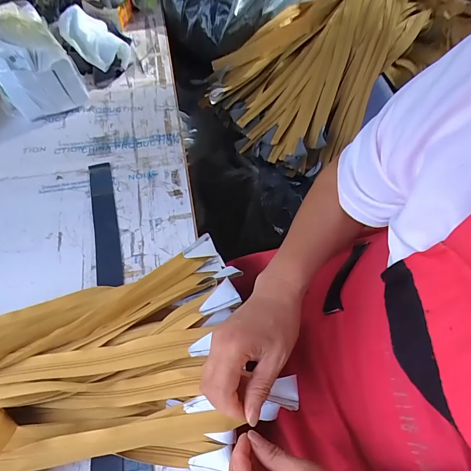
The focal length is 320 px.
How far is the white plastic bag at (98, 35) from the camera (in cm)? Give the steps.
Edges: (62, 12), (126, 69)
Physical size: about 17.9 cm
Size in pixels = sqrt((126 - 62)^2 + (69 - 12)^2) = 86 px
Depth = focal length * physical size / size in pixels = 320 * 17.9 / 86 = 66.6 cm
